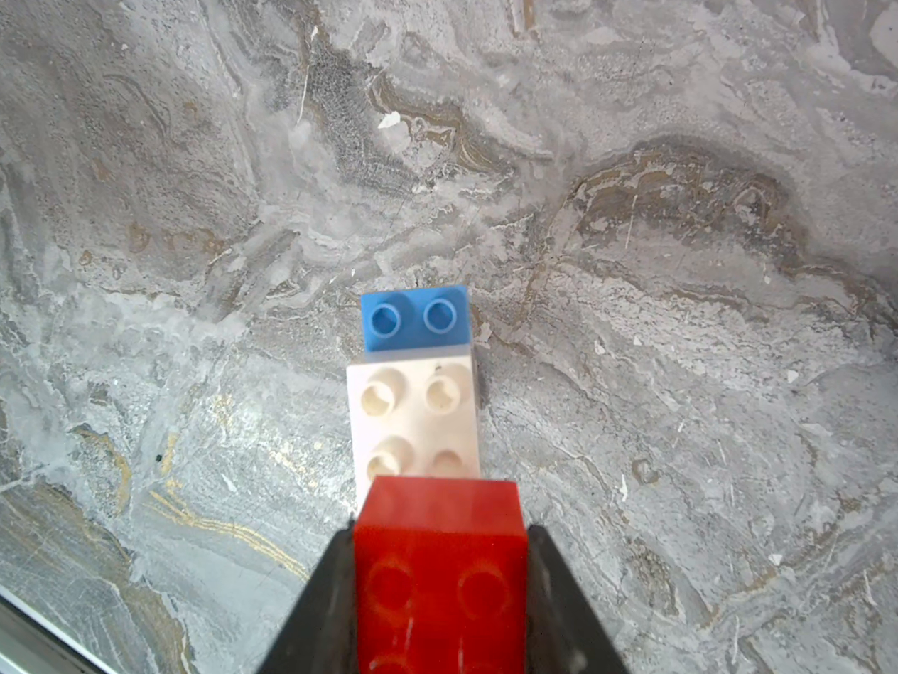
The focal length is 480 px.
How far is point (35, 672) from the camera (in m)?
0.277
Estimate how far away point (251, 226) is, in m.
0.266
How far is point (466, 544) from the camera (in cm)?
8.0
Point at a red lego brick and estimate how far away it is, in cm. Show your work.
Position in the image: (439, 535)
Endpoints: (358, 593), (525, 596)
Apparent size = √((525 - 358)² + (596 - 593)²) = 167 px
Real size ≈ 2.8 cm
Depth = focal length · real size / apparent size = 480 · 2.8 / 167 = 8.0 cm
